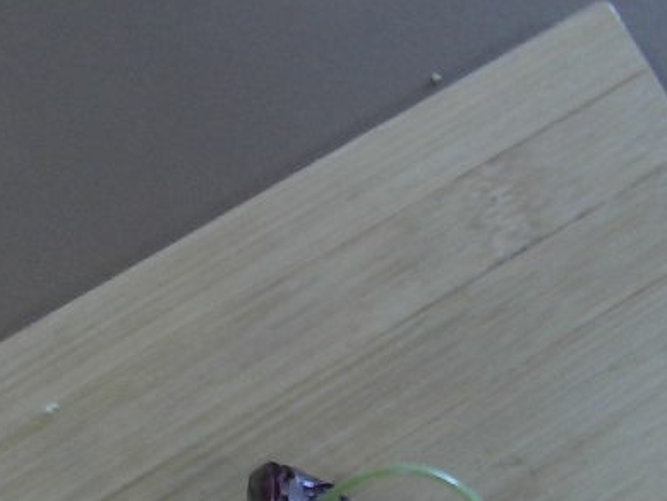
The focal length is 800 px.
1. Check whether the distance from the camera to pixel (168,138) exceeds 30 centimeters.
nope
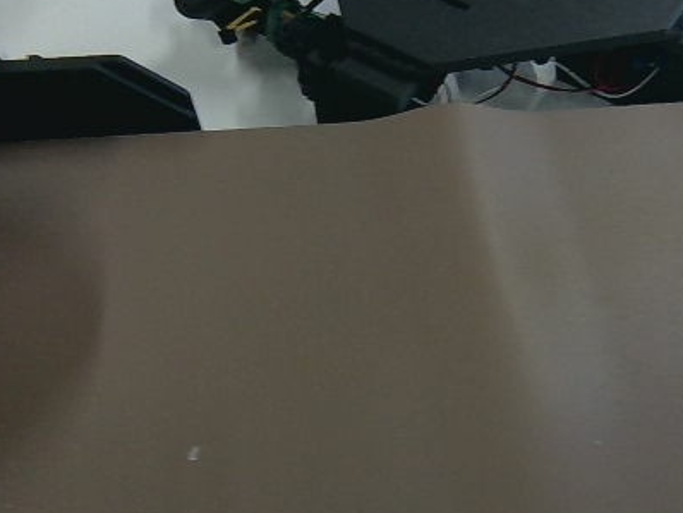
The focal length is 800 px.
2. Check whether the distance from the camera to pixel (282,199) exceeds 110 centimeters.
nope
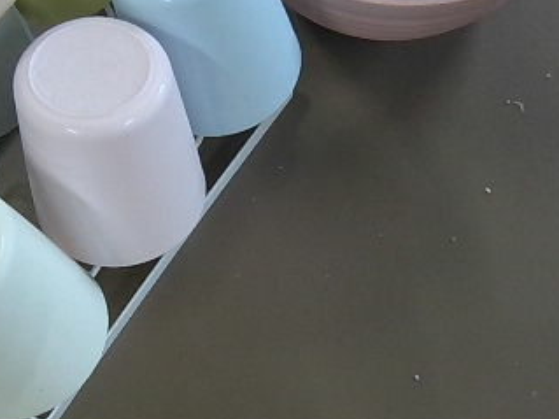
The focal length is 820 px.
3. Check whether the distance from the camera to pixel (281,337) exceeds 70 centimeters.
nope
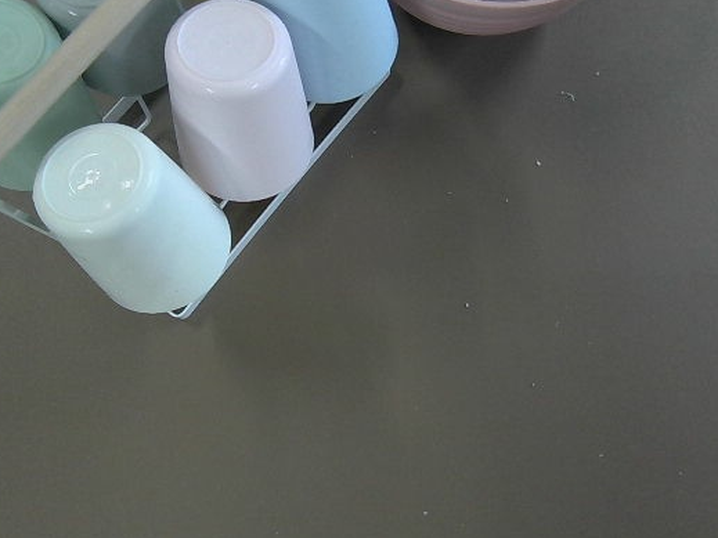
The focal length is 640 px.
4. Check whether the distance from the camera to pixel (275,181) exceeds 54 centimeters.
nope
